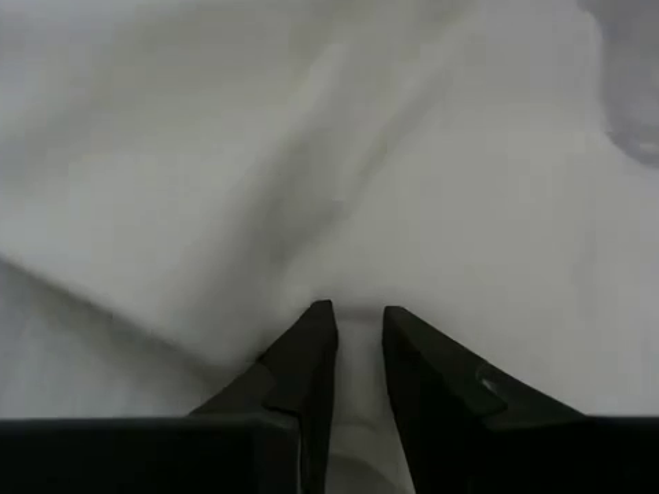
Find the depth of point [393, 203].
118 mm
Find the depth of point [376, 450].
101 mm
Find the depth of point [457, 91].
129 mm
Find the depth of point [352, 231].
115 mm
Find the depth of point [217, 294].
101 mm
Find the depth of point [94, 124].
104 mm
